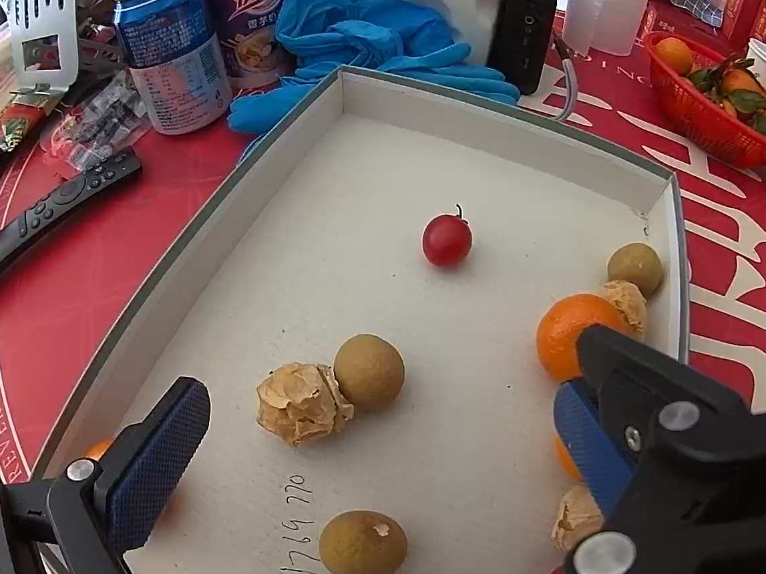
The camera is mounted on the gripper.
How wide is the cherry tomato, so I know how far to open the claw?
About 23 mm across.

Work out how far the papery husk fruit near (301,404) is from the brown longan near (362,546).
I get 48 mm.

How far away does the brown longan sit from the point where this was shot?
Somewhere near 99 mm.

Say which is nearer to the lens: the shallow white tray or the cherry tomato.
Going with the cherry tomato.

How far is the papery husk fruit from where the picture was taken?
Approximately 121 mm.

